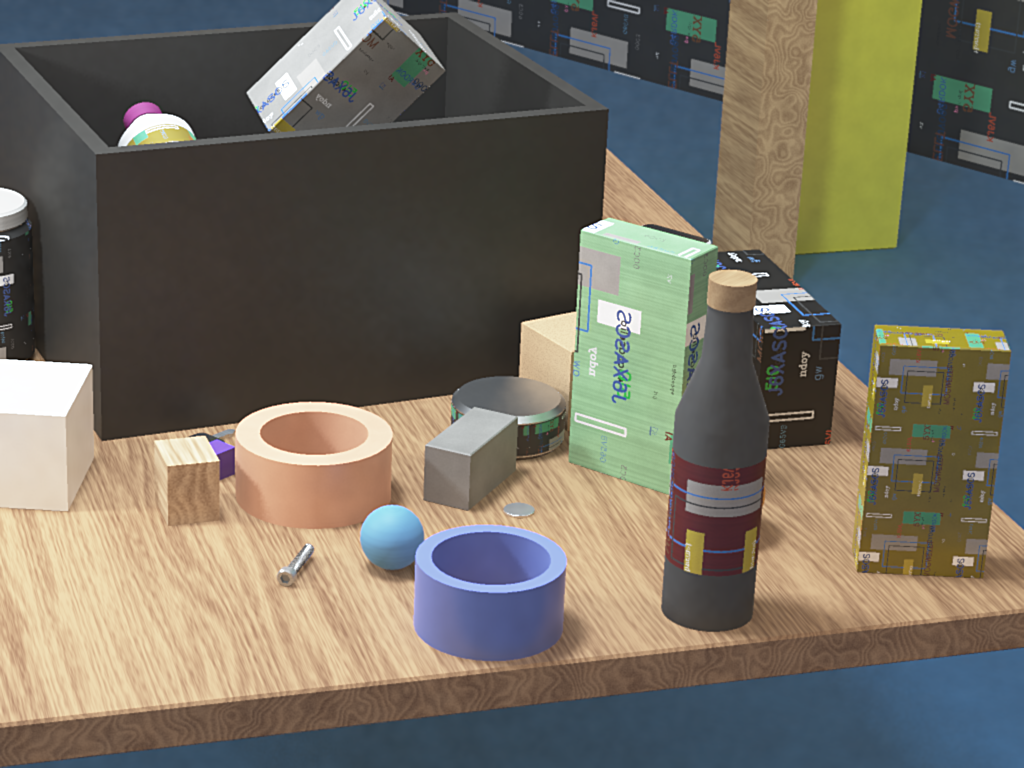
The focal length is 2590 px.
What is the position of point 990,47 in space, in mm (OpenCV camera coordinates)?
(837, -589, 4530)

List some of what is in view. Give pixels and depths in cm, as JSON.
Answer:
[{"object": "block", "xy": [186, 480], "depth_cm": 176.4}, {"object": "box", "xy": [635, 347], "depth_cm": 183.1}]

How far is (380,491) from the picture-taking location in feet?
5.902

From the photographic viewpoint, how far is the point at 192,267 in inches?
73.89

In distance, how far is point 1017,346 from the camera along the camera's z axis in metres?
3.826

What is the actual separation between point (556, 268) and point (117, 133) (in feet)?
1.294

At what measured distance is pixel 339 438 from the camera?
6.066ft

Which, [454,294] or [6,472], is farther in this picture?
[454,294]

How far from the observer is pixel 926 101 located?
4649 mm

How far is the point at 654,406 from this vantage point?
72.29 inches

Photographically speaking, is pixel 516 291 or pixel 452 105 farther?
pixel 452 105

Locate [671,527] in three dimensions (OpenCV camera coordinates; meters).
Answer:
(0.102, 0.092, 1.655)

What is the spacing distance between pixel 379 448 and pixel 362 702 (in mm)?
253

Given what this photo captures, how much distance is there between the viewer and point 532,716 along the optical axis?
276.0 centimetres

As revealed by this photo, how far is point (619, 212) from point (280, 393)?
584 mm

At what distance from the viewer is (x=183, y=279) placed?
1877 mm

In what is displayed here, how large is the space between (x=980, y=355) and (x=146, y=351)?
0.605 metres

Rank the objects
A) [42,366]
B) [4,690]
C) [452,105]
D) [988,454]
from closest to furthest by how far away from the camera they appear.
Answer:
[4,690], [988,454], [42,366], [452,105]
